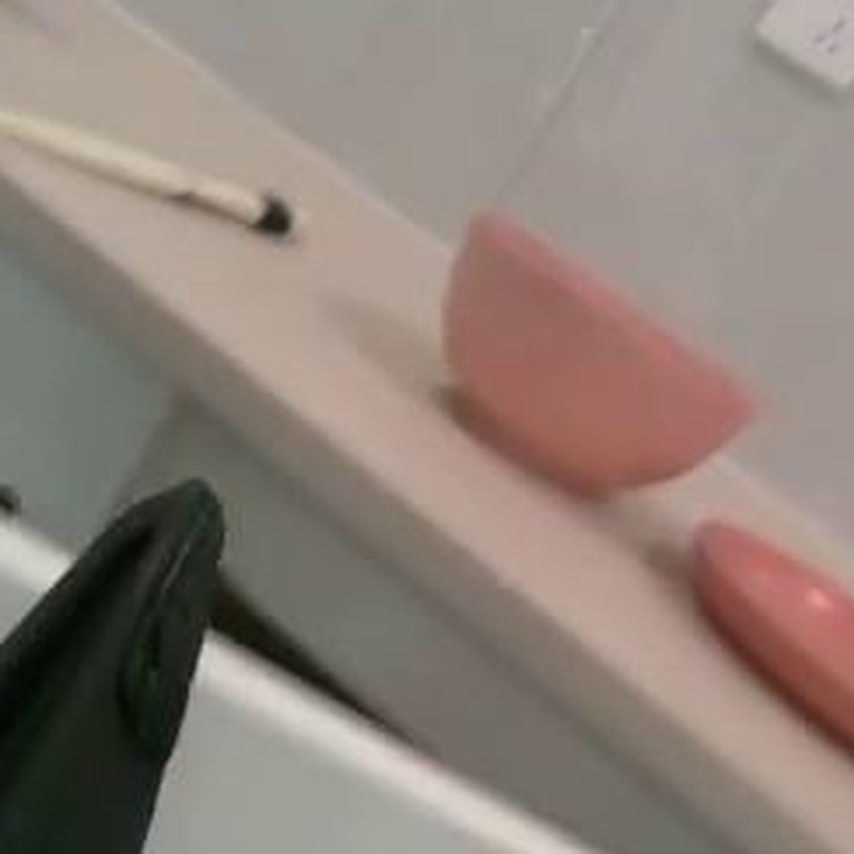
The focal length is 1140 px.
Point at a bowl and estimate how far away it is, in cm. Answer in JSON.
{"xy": [582, 355], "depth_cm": 41.3}
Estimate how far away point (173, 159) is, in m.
0.55
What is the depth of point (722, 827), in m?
0.29
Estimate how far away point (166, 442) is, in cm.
37.0
